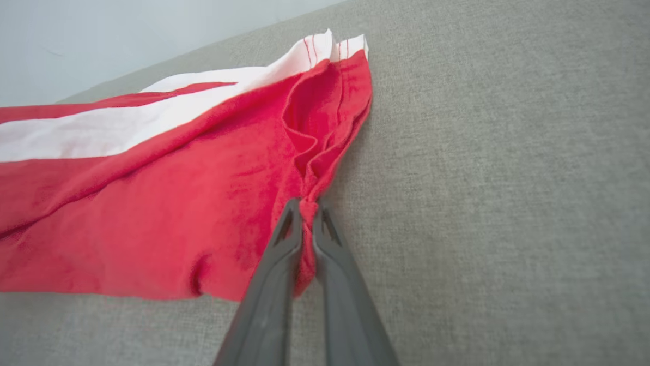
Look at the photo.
### What distance separates the spot at (317, 166) from the camera?
11.8 cm.

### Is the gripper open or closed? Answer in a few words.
Closed, or nearly so

### Compute the depth of the point at (347, 3) in camera coordinates.
22.6 cm.

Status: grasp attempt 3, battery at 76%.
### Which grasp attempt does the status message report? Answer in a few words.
Attempt 3

### Work out how far the spot at (317, 166) is from the point at (588, 95).
12.5 cm.

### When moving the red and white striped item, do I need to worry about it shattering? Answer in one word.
No

### depth from camera for the point at (519, 253)
9.7 cm.

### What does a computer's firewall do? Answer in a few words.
Filters network traffic

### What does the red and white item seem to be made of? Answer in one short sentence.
It seems to be made of soft fabric.

